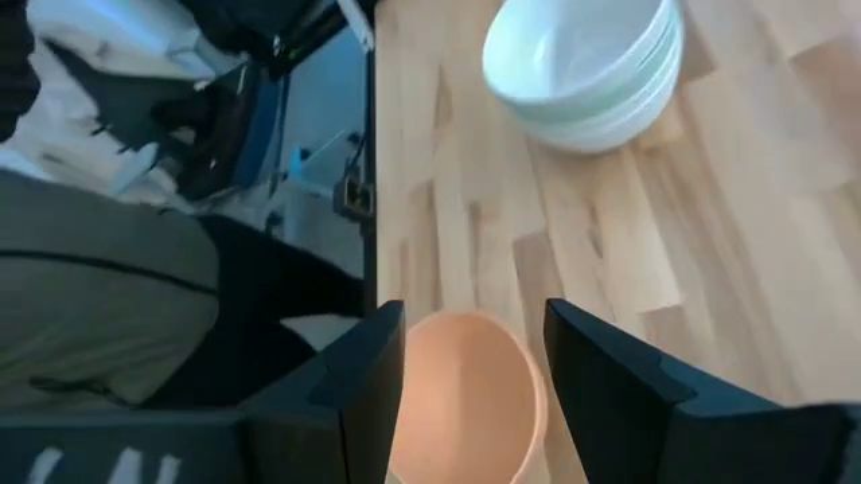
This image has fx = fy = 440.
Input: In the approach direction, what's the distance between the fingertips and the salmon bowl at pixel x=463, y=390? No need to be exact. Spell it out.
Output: twenty-three centimetres
